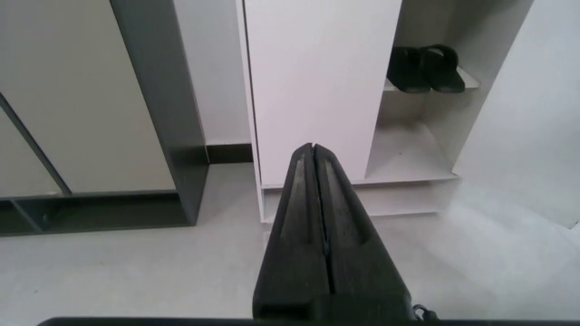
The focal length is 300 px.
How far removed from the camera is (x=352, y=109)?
0.631 meters

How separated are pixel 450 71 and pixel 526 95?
159mm

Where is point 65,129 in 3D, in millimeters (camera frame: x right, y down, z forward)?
(-465, -79, 610)

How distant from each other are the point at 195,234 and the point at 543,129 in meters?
0.849

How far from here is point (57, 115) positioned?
58.9 centimetres

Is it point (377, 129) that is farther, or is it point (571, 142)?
point (377, 129)

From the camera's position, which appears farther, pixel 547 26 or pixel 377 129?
pixel 377 129

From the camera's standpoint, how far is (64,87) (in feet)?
1.820

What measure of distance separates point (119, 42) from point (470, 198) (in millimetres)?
983

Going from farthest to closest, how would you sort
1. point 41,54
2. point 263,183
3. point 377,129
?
point 377,129
point 263,183
point 41,54

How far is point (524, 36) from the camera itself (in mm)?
553

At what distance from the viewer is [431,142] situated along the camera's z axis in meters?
0.868

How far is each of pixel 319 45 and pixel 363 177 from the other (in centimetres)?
35.2

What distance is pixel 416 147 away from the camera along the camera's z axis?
853mm

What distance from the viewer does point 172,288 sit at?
712 mm

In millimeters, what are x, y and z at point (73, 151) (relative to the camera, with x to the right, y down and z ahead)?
(-475, -34, 646)

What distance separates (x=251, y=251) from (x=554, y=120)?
0.726 meters

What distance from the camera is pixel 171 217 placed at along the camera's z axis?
83.6 centimetres

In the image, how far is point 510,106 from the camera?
24.15 inches

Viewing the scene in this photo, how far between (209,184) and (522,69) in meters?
0.862

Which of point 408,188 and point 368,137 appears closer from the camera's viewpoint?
point 368,137

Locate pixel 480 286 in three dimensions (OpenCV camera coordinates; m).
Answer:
(0.469, 0.294, 0.718)

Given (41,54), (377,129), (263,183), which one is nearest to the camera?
(41,54)
